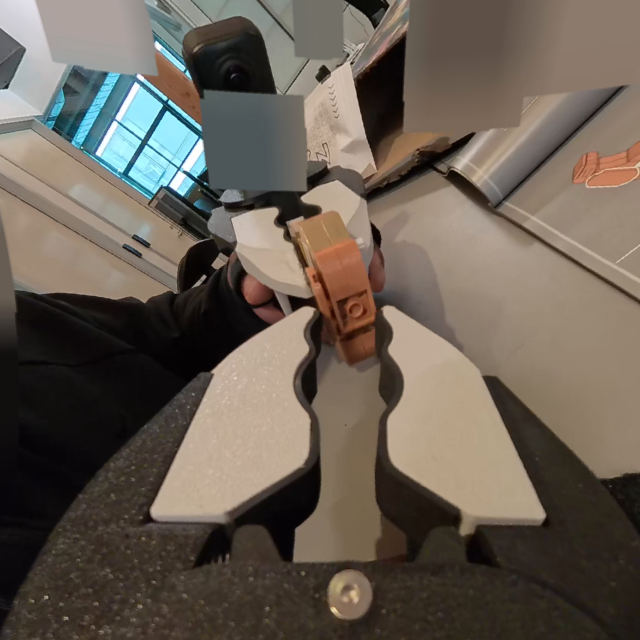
Prompt: Compare the point at column 301, row 538 with the point at column 17, row 26: which one is closer to the camera?
A. the point at column 17, row 26
B. the point at column 301, row 538
Response: B

Prompt: What's the 3D distance the point at column 501, row 493 to the point at column 258, row 14?
A. 6.637 meters
B. 3.810 meters
Response: A

Prompt: How far away from the viewer does the point at column 258, row 14 sit?
A. 5.251 meters
B. 8.430 meters
Response: A

Prompt: Where along the depth axis is the point at column 204, row 416, counting from the camera?
A. 0.040 meters
B. 0.082 meters
C. 0.028 meters
D. 0.058 meters
Response: B

Prompt: What's the spatial distance between the point at column 455, row 289 and the point at column 301, row 538?
A. 0.172 meters
B. 0.324 meters
Response: A

Prompt: How far is the point at column 455, row 289 from where the picture was taken?
A. 0.400 meters
B. 0.221 meters
Response: B

